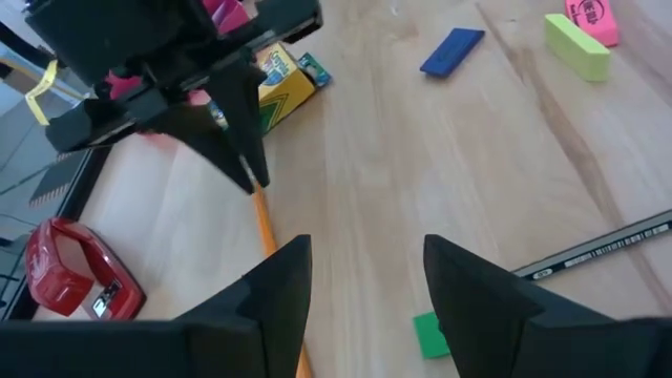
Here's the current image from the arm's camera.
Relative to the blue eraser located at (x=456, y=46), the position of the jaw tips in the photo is lower.
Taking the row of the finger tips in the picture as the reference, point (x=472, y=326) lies below it.
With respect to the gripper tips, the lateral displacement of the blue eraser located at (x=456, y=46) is 7.2 centimetres to the right.
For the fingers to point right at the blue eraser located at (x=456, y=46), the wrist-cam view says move up.
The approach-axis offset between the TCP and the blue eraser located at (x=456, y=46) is 16.1 centimetres.
